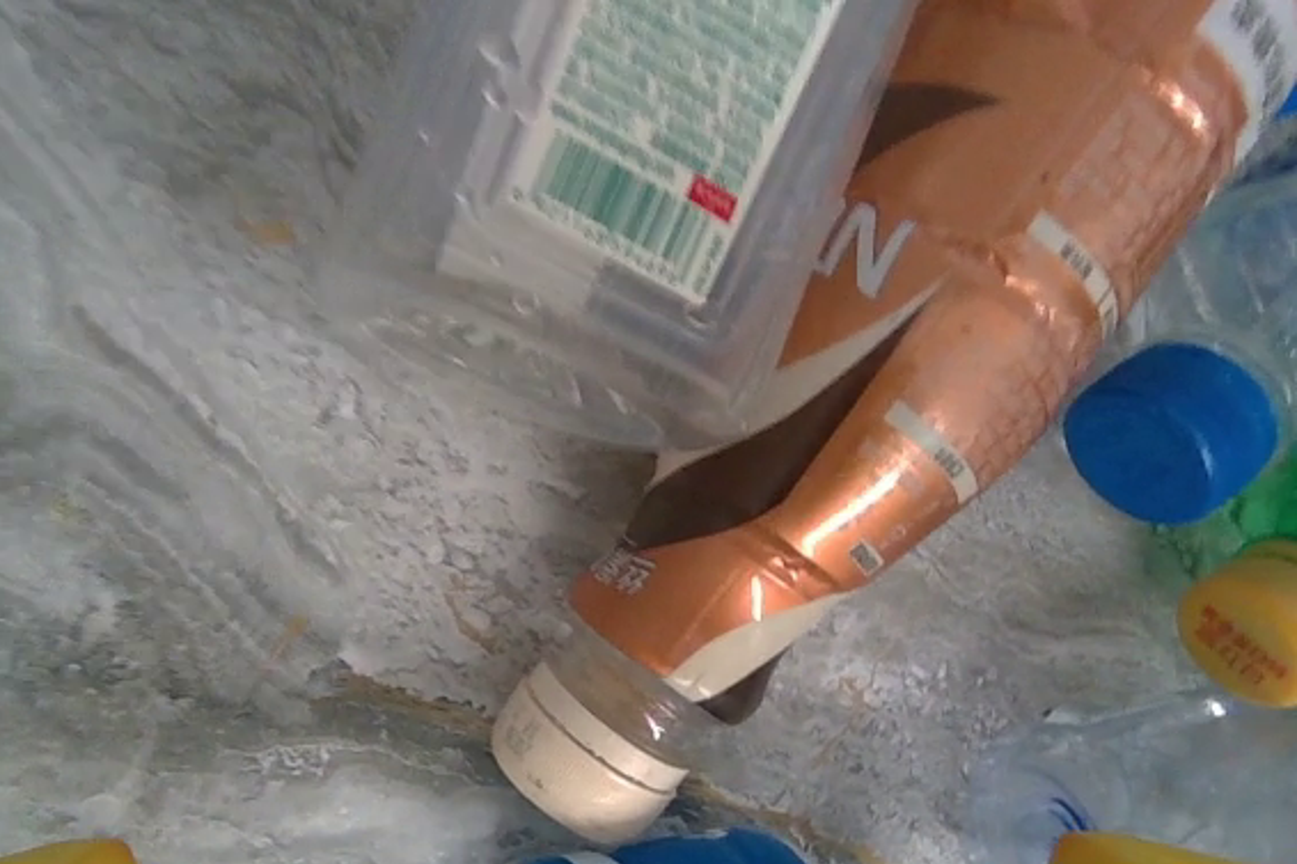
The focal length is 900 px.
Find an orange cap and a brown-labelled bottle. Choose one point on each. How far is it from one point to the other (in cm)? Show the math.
Orange cap: at (1238, 613), depth: about 18.0 cm
Brown-labelled bottle: at (1050, 143), depth: about 12.0 cm
Difference across the image: about 9.8 cm
Depth difference = 18.0 - 12.0 = 6.0 cm
Distance = sqrt(difference across the image^2 + depth difference^2) = sqrt(9.8^2 + 6.0^2) = 11.5 cm
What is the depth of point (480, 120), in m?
0.097
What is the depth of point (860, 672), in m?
0.192
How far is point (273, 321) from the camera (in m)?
0.148
